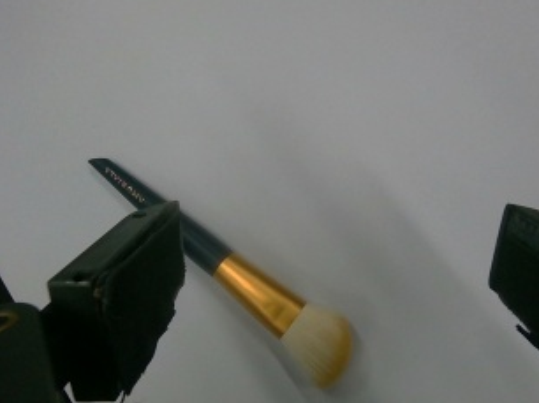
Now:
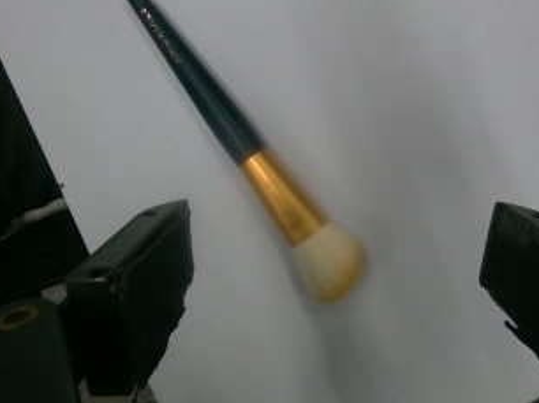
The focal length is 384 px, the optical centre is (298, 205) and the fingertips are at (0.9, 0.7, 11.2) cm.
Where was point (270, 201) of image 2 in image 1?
[247, 298]
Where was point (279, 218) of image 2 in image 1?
[260, 312]
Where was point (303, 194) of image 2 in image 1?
[277, 285]
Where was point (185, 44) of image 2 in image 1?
[145, 186]
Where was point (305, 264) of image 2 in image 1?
[297, 348]
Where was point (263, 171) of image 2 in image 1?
[234, 272]
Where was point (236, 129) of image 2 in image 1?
[204, 243]
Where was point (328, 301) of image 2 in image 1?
[330, 382]
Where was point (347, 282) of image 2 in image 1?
[343, 354]
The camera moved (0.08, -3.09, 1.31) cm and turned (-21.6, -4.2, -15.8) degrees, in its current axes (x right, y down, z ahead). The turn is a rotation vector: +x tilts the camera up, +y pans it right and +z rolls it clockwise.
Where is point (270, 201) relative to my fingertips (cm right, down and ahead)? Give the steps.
In image 1: (247, 298)
Lens distortion: small
With the camera's turn undone = (247, 298) rotated by (21.6, 4.2, 15.8) degrees = (273, 140)
Parallax in y = 140 - 201 = -61 px
Pixels from centre = 140 - 205 = -65 px
Depth = (focal length · move down - pixels from centre · move ahead) / parallax = (384 · (-3.09) - (-65) · 1.31) / (-61) = (-1186.56 - (-85.15)) / (-61) = -1101.41 / (-61) = 18.1 cm
Right of the camera = (x - centre x) · depth / focal length = (270 - 298) · 18.1 / 384 = -1.3 cm
Down from the camera = (y - centre y) · depth / focal length = (201 - 205) · 18.1 / 384 = -0.2 cm
From the fingertips = (right, down, depth) - fingertips = (-1.3, -0.2, 18.1) - (0.9, 0.7, 11.2) = (-2.2, -0.9, 6.9) cm
Would closing now pinch that exact spot? no
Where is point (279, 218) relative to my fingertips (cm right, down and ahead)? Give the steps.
In image 1: (260, 312)
Lens distortion: small
With the camera's turn undone = (260, 312) rotated by (21.6, 4.2, 15.8) degrees = (282, 156)
Parallax in y = 156 - 218 = -62 px
Pixels from centre = 156 - 205 = -49 px
Depth = (focal length · move down - pixels from centre · move ahead) / parallax = (384 · (-3.09) - (-49) · 1.31) / (-62) = (-1186.56 - (-64.19)) / (-62) = -1122.37 / (-62) = 18.1 cm
Right of the camera = (x - centre x) · depth / focal length = (279 - 298) · 18.1 / 384 = -0.9 cm
Down from the camera = (y - centre y) · depth / focal length = (218 - 205) · 18.1 / 384 = 0.6 cm
From the fingertips = (right, down, depth) - fingertips = (-0.9, 0.6, 18.1) - (0.9, 0.7, 11.2) = (-1.8, -0.1, 6.9) cm
Would closing now pinch that exact spot? no
